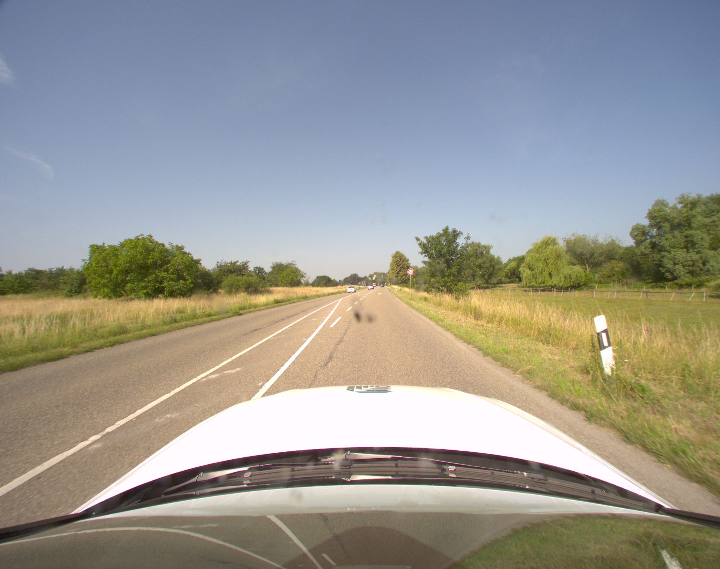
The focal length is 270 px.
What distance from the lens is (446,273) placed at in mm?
22172

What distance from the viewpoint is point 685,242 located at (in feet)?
177

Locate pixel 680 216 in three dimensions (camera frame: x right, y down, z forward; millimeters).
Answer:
(61428, -12678, 52418)

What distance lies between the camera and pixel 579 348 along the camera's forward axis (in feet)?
19.7

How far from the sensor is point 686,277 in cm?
5350

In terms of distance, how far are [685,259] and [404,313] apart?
71.7 meters

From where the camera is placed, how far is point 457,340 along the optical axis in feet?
23.7

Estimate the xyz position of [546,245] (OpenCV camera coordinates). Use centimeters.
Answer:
(4422, -892, 6558)

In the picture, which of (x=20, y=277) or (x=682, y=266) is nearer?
(x=20, y=277)

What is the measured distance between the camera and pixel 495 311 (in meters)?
10.8

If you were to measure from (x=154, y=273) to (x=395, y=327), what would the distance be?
2991 cm

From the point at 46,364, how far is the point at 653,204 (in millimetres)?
91036

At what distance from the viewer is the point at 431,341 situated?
726 centimetres

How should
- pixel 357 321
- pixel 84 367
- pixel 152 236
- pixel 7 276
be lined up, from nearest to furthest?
pixel 84 367
pixel 357 321
pixel 152 236
pixel 7 276

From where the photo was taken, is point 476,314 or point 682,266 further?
point 682,266

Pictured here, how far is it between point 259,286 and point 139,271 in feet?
75.5

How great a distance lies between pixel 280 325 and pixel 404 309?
8.19m

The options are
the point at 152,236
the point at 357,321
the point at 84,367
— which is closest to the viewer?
the point at 84,367

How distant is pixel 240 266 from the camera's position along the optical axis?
73.2m

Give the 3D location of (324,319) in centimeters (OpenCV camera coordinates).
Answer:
(-186, 163, 1230)

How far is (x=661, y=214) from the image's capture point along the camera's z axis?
5491 cm

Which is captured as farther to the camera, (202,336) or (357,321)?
(357,321)

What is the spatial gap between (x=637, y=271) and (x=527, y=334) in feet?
272
